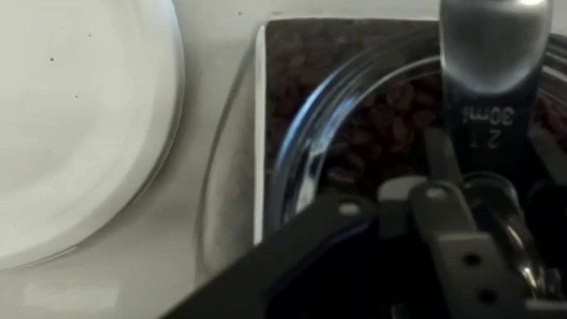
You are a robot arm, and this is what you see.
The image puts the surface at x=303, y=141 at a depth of 18.4 cm.
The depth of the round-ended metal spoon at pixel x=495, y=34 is 14.8 cm.
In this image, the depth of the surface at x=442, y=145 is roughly 14.9 cm.
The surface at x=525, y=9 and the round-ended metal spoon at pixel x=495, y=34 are 1.0 cm apart.
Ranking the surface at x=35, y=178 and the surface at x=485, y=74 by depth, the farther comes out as the surface at x=35, y=178.
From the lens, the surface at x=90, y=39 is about 27.5 cm away.
